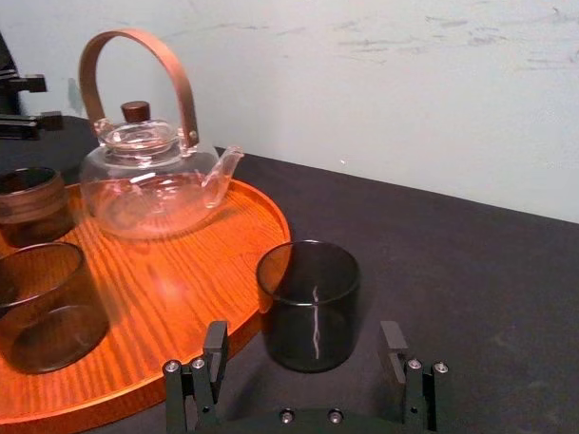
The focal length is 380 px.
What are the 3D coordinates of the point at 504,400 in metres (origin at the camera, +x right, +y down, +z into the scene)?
(0.123, 0.106, 0.212)

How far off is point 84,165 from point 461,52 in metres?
0.398

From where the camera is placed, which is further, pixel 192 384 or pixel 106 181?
pixel 106 181

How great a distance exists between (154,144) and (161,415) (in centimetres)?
23.2

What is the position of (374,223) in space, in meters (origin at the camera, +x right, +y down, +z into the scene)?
(0.088, 0.007, 0.390)

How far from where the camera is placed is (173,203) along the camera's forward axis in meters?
0.351

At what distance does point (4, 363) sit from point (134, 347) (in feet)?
0.274

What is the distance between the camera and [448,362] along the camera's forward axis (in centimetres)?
23.6

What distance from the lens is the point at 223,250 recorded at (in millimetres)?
351

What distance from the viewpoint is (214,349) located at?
0.158 metres

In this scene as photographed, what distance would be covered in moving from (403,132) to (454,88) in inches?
2.88

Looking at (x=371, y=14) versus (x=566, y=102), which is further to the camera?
(x=371, y=14)

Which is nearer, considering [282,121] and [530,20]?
[530,20]

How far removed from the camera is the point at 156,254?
347 millimetres

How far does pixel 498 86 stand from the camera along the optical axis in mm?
377

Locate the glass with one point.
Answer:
(307, 305)

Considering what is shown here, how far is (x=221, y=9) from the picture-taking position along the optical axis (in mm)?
513

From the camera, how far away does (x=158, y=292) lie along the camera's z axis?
30.1 cm
